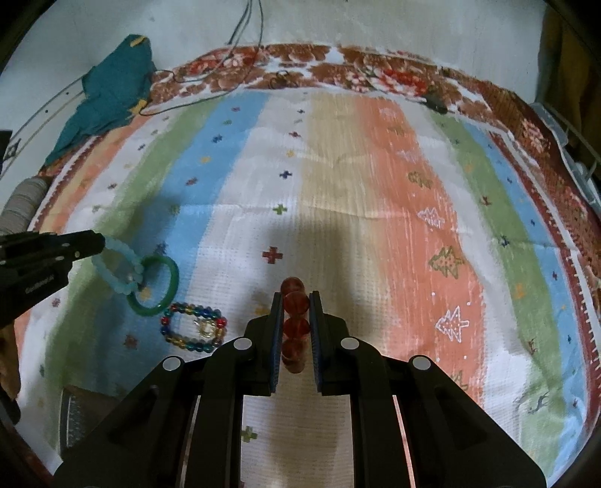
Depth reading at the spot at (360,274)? 214 mm
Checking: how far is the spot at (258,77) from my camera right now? 534 mm
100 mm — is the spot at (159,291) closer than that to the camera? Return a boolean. false
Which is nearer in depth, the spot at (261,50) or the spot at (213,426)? the spot at (213,426)
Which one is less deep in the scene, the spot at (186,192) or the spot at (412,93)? the spot at (186,192)
